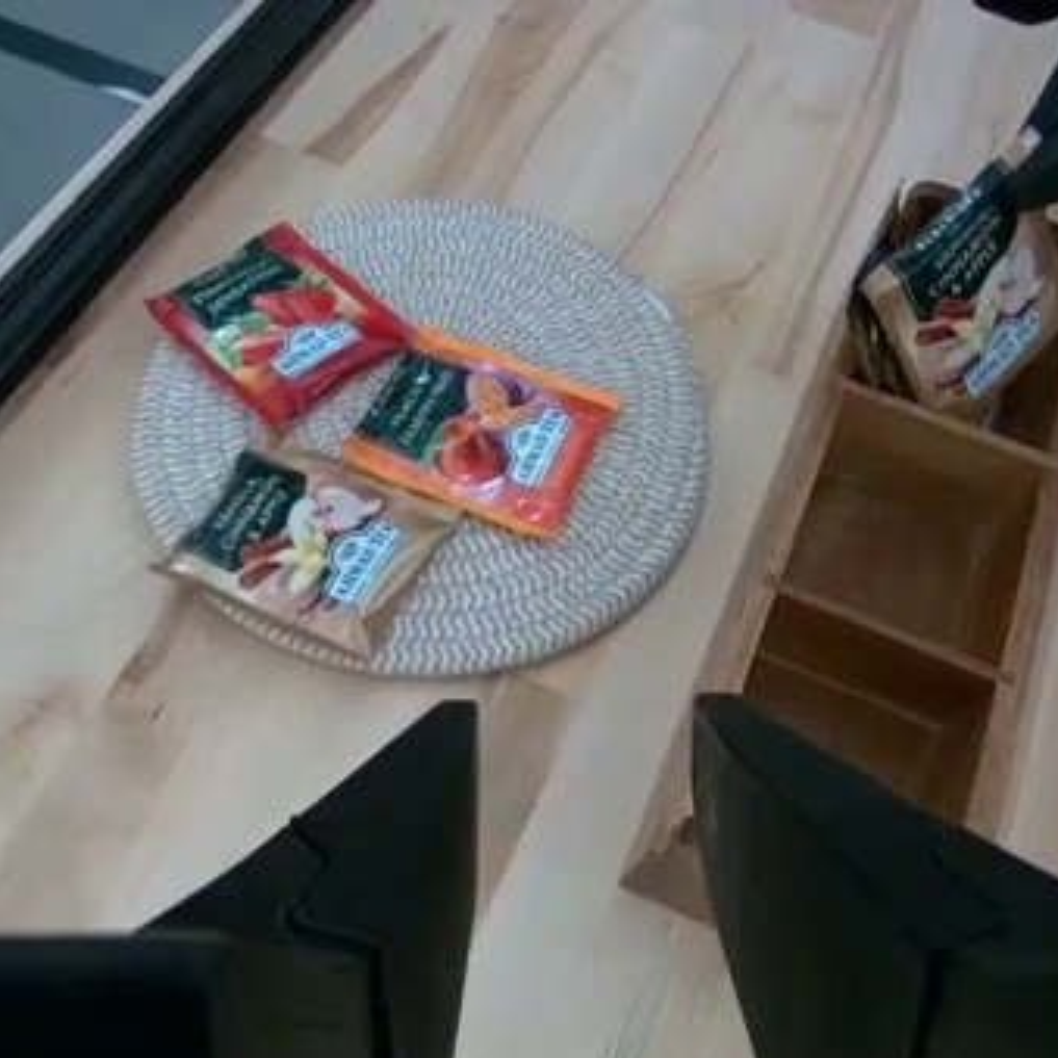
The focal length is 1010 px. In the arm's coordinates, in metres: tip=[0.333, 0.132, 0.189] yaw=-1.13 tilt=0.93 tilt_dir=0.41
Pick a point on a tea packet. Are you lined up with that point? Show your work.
Tea packet: at (310, 547)
Spot straight below the gripper: (510, 1038)
Offset right in the image ≈ -0.063 m
Offset up in the image ≈ 0.135 m
Image right, in the arm's axes = (cos(yaw), sin(yaw)) = (cos(-1.13), sin(-1.13)) = (0.427, -0.904)
Image up, in the arm's axes = (-sin(yaw), cos(yaw)) = (0.904, 0.427)
Move = offset right × image right + offset up × image up = -0.063 × (0.427, -0.904) + 0.135 × (0.904, 0.427) = (0.095, 0.115) m
Goal = tip + move = (0.333, 0.132) + (0.095, 0.115) = (0.428, 0.247) m
Length of the move = √(0.095² + 0.115²) = 0.149 m
Lined up (within 0.02 m)? 0.149 ≥ 0.02, so no
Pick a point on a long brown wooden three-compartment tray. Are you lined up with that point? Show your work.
Long brown wooden three-compartment tray: at (884, 628)
Spot straight below the gripper: (510, 1038)
Offset right in the image ≈ 0.099 m
Offset up in the image ≈ 0.094 m
Image right, in the arm's axes = (cos(yaw), sin(yaw)) = (cos(-1.13), sin(-1.13)) = (0.427, -0.904)
Image up, in the arm's axes = (-sin(yaw), cos(yaw)) = (0.904, 0.427)
Move = offset right × image right + offset up × image up = 0.099 × (0.427, -0.904) + 0.094 × (0.904, 0.427) = (0.127, -0.049) m
Goal = tip + move = (0.333, 0.132) + (0.127, -0.049) = (0.460, 0.083) m
Length of the move = √(0.127² + (-0.049)²) = 0.136 m
Lined up (within 0.02 m)? 0.136 ≥ 0.02, so no
